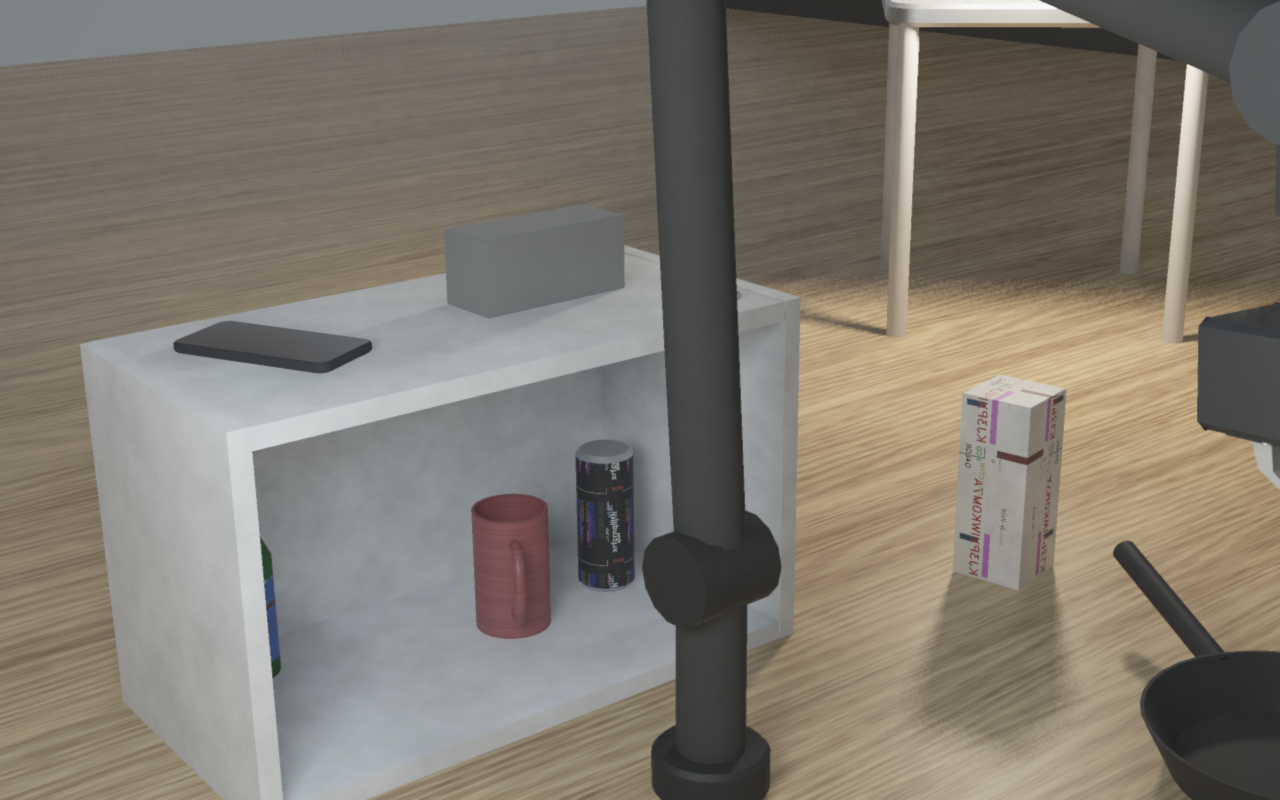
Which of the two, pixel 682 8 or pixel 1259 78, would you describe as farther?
pixel 682 8

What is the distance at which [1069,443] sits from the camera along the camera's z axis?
199.3 cm

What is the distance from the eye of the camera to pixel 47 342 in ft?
7.941

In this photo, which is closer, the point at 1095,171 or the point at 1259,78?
the point at 1259,78

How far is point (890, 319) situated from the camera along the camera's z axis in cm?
239.9

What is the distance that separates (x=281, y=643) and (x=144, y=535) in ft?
0.747

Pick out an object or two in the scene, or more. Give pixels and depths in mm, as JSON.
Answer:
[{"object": "mug", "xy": [511, 565], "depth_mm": 1472}, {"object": "phone", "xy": [273, 346], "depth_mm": 1291}]

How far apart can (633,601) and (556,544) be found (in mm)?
147

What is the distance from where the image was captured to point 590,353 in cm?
131.1

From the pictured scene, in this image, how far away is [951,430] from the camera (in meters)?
2.039

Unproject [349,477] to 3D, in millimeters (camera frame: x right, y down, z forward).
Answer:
(-257, 69, 1513)

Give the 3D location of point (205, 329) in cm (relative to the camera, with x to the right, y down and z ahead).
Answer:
(-34.0, -5.5, 133.6)

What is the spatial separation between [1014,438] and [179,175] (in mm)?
2420

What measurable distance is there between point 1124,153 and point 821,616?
2.398 meters

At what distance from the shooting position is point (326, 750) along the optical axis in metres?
1.319

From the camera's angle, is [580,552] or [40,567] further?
[40,567]

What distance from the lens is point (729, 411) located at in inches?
46.64

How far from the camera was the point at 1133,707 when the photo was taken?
1.404 meters
